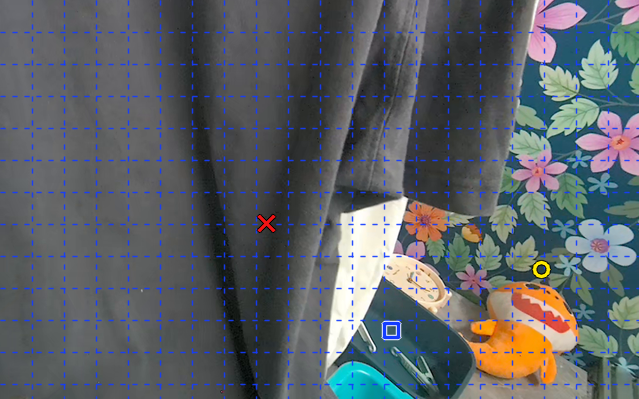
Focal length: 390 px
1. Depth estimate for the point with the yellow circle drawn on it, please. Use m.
~0.843 metres
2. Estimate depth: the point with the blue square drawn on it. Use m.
~0.693 metres
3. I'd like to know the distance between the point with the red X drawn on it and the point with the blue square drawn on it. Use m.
~0.549 metres
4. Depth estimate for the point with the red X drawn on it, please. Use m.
~0.198 metres
